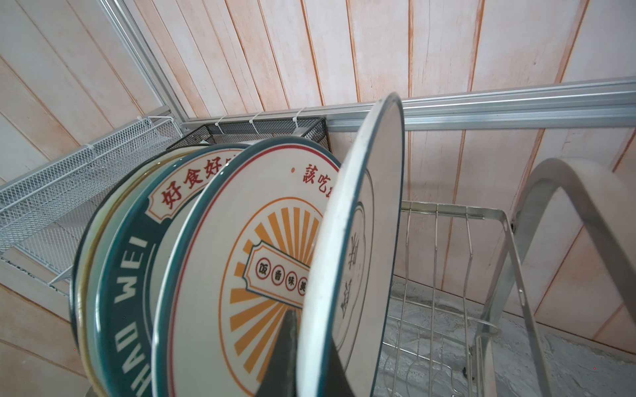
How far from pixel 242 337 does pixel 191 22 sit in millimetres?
521

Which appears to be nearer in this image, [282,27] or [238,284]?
[238,284]

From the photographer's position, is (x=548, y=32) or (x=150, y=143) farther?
(x=150, y=143)

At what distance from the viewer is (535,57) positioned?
0.751ft

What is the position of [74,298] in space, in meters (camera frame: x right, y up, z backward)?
(-0.127, -0.055, -0.124)

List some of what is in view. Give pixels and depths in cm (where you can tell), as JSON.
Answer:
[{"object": "sunburst plate", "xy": [262, 241], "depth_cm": 13.8}, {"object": "white teal-rimmed plate", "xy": [358, 241]}]

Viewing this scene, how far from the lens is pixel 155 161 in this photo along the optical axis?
6.34 inches

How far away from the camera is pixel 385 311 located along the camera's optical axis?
190 mm

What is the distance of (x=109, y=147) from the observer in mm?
479

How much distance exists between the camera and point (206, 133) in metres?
0.531

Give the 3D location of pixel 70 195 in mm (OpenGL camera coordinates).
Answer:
(-412, -1, -395)

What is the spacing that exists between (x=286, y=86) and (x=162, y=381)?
41.0cm

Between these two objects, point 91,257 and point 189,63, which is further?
point 189,63

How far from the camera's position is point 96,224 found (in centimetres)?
13.4

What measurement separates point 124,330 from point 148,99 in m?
0.601

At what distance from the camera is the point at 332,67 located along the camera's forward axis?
1.122ft

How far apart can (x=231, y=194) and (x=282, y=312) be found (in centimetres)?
8.5

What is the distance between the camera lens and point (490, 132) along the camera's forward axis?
28.5 cm
